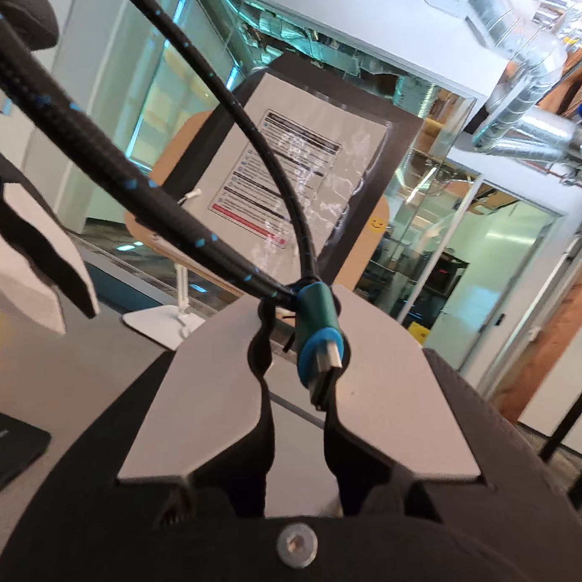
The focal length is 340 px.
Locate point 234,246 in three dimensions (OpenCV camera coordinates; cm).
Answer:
(-7.7, -5.9, 47.8)

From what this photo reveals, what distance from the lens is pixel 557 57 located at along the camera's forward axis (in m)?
2.205

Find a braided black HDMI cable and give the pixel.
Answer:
(143, 194)

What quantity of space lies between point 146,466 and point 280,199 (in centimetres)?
46.1

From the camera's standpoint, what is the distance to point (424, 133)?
4309mm

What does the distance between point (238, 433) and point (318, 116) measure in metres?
0.532

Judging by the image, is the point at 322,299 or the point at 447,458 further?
the point at 322,299

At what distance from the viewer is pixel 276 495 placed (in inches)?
12.57

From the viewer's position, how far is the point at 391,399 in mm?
77

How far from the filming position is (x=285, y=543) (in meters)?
0.049

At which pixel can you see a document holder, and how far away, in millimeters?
(345,137), 507 millimeters

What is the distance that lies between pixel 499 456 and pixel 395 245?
512.9 centimetres

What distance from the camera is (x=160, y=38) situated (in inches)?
153.11

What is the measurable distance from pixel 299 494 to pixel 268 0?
3411 mm

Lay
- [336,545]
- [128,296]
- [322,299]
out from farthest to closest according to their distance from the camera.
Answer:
1. [128,296]
2. [322,299]
3. [336,545]

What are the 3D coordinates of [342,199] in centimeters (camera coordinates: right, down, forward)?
(7.5, -12.7, 48.9)

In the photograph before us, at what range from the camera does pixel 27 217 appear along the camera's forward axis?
0.690ft

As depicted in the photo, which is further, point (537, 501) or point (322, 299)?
point (322, 299)

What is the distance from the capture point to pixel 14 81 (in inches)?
2.05
